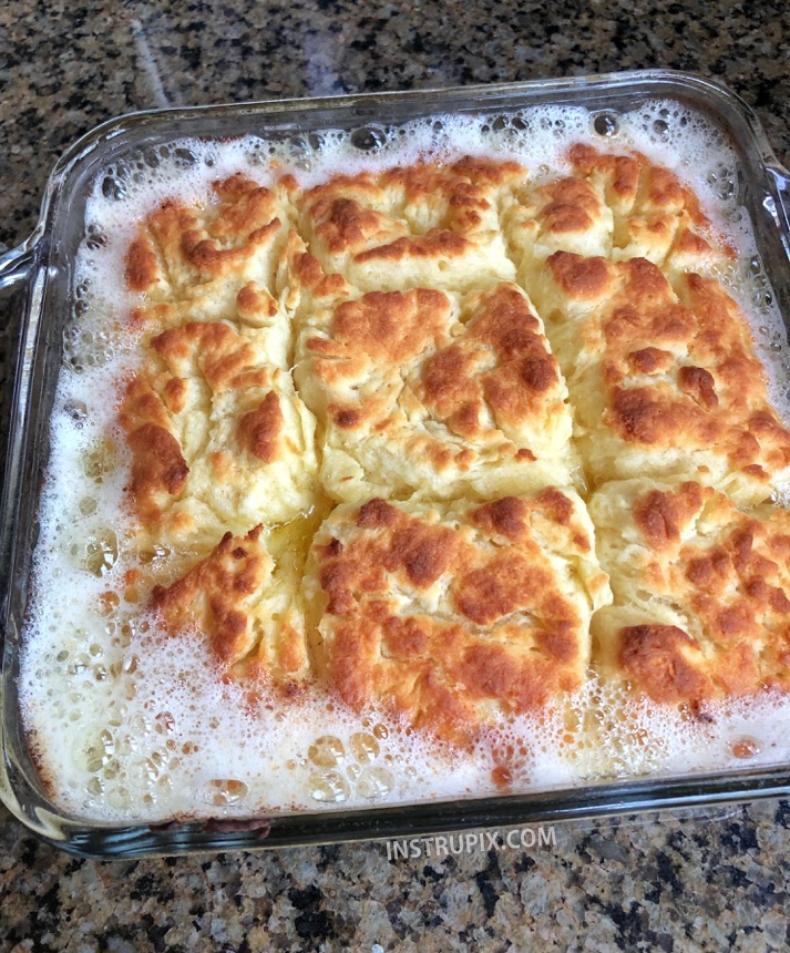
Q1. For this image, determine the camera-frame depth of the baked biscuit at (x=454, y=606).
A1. 30 centimetres

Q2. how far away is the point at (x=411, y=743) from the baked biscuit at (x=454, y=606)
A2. 4 centimetres

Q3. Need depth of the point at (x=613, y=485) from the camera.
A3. 32 centimetres

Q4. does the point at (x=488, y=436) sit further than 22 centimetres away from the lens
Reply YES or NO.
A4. YES

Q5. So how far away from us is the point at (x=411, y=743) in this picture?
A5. 30 centimetres

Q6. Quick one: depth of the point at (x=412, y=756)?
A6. 30 centimetres

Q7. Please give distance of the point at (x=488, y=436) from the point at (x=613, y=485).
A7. 4 centimetres

